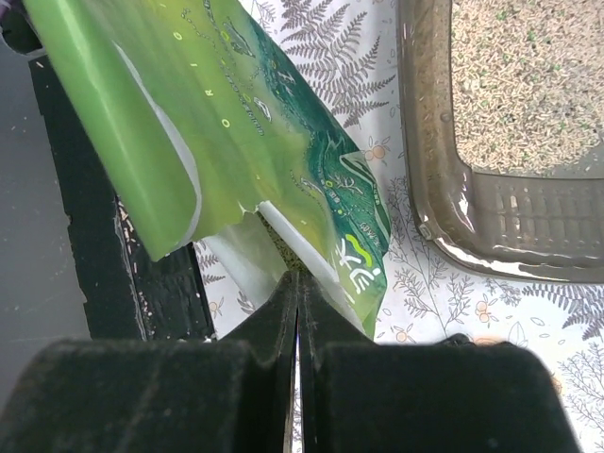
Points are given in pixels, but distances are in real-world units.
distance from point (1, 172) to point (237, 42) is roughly 344 mm
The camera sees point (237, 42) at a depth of 200 mm.
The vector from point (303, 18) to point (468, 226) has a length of 266 mm.
